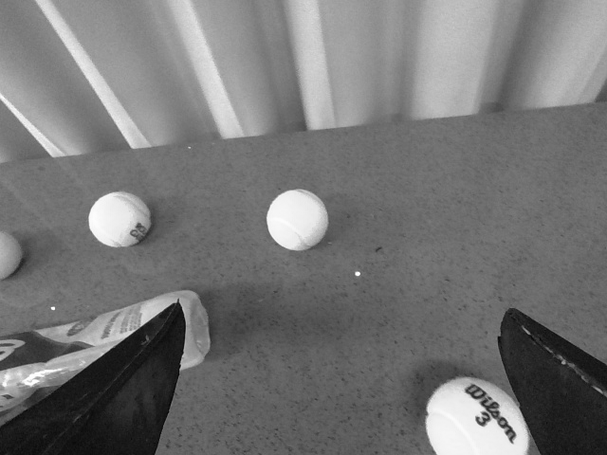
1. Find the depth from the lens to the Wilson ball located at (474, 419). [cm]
25.7
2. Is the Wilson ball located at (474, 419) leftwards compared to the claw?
nope
